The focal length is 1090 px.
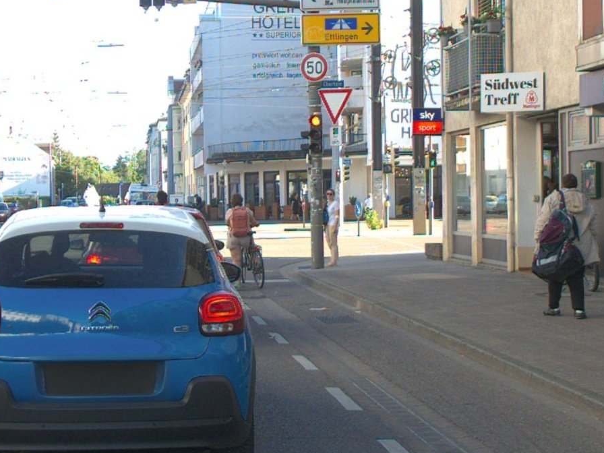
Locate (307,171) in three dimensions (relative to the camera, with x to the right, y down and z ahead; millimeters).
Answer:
(310, -3353, 69524)

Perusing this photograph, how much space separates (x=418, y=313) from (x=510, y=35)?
734cm

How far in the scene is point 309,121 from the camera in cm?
7467

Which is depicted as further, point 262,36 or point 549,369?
point 262,36

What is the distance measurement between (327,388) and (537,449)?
260cm

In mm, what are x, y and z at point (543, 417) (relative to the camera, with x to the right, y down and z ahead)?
(1689, 1280, 7836)

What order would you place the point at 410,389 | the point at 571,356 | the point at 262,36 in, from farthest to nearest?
the point at 262,36 > the point at 571,356 > the point at 410,389

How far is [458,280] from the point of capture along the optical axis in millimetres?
17912

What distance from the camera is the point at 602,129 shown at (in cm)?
1614

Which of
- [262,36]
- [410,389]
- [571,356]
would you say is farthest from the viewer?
[262,36]

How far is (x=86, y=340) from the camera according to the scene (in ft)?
18.0

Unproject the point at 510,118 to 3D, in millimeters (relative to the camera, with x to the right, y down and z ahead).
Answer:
(3623, -1789, 19257)

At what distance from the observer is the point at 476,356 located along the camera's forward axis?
35.5ft

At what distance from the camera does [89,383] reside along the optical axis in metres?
5.45

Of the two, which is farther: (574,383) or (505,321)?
(505,321)

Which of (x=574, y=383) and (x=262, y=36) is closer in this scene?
(x=574, y=383)

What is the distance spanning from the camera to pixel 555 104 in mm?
17471

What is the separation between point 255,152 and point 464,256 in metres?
46.7

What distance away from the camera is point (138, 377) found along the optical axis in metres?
5.49

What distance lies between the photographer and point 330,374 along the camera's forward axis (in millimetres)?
9955

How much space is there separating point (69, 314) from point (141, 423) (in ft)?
2.10

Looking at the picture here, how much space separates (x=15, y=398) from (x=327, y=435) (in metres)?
2.64

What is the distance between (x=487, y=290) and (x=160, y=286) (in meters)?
11.0
